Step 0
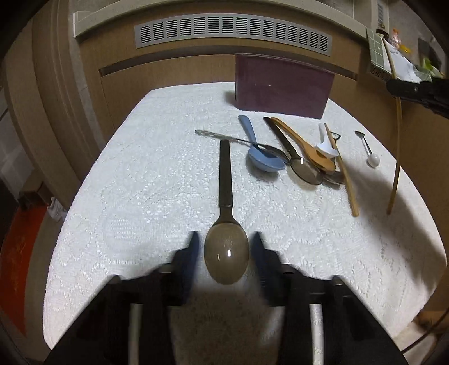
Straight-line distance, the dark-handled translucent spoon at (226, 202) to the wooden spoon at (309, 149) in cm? Roughly 13.4 cm.
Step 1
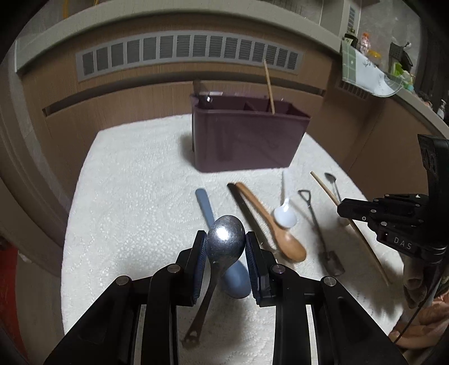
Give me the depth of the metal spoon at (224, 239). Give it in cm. Roughly 11.7 cm.
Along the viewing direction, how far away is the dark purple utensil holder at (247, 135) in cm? Roughly 23.5 cm.
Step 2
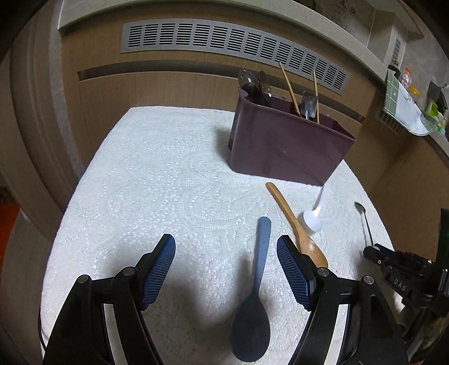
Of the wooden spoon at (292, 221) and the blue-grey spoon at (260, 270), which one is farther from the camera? The wooden spoon.
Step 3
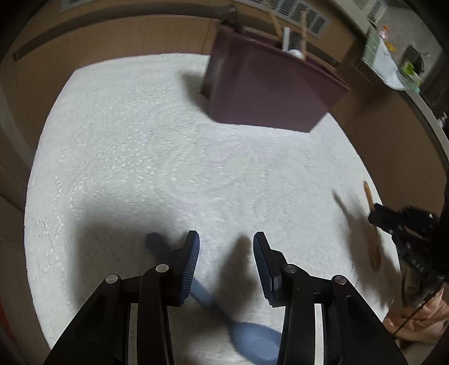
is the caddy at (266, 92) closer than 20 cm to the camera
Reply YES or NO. YES.
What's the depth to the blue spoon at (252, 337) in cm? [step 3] Roughly 9.8 cm.
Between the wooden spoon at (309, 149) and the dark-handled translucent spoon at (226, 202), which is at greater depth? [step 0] The wooden spoon.
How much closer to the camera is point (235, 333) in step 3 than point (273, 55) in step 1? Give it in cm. 24.6 cm.
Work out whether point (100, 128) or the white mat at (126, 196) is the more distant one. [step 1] Point (100, 128).
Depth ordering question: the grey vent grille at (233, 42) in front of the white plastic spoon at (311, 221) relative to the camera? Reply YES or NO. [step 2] NO.
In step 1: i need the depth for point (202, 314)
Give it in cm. Roughly 13.7 cm.
